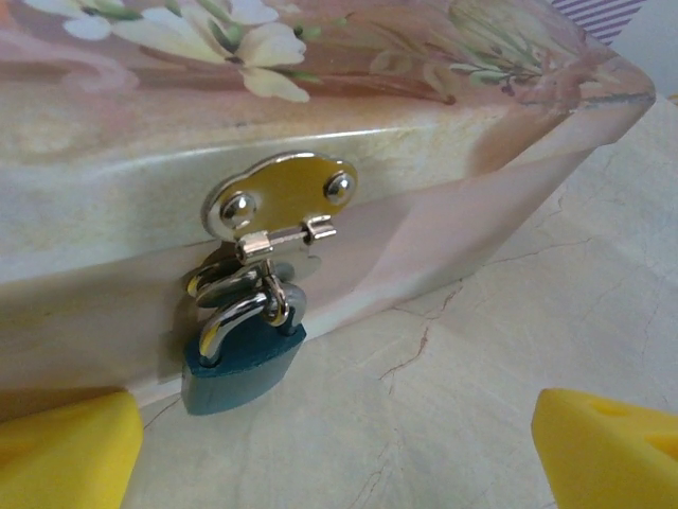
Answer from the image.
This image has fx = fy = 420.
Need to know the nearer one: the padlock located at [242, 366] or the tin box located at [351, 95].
The tin box
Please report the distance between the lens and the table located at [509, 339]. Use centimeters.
15.5 centimeters
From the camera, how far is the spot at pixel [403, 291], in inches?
5.5 inches
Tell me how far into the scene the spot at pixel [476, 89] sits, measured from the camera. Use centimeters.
7.7 centimeters
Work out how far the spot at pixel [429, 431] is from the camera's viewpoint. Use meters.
0.123 meters
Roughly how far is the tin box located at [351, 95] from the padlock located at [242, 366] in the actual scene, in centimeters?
5.9 centimeters
